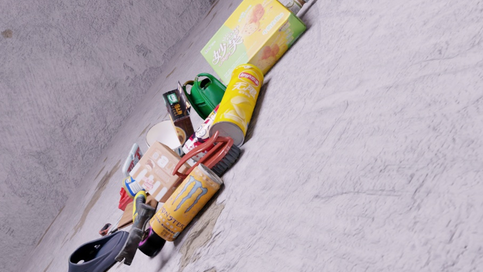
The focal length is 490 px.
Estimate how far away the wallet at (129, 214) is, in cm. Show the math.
Edge pixels: (116, 226), (156, 200)
True span parallel to the image plane ≈ 11.8 cm
Apparent span = √((156 - 116)² + (226 - 200)²) = 48 px
Distance = focal length × true span / apparent span = 490 × 11.8 / 48 = 120.5 cm
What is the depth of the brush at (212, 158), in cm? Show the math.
Edge pixels: (180, 178), (232, 139)
True span parallel to the image plane ≈ 12.3 cm
Apparent span = √((232 - 180)² + (178 - 139)²) = 65 px
Distance = focal length × true span / apparent span = 490 × 12.3 / 65 = 92.7 cm
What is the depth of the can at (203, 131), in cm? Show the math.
Edge pixels: (219, 105), (182, 148)
True span parallel to the image plane ≈ 12.4 cm
Apparent span = √((219 - 182)² + (148 - 105)²) = 57 px
Distance = focal length × true span / apparent span = 490 × 12.4 / 57 = 106.6 cm
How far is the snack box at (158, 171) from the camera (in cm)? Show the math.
Edge pixels: (176, 152), (145, 191)
True span parallel to the image plane ≈ 10.5 cm
Apparent span = √((176 - 145)² + (191 - 152)²) = 50 px
Distance = focal length × true span / apparent span = 490 × 10.5 / 50 = 102.9 cm
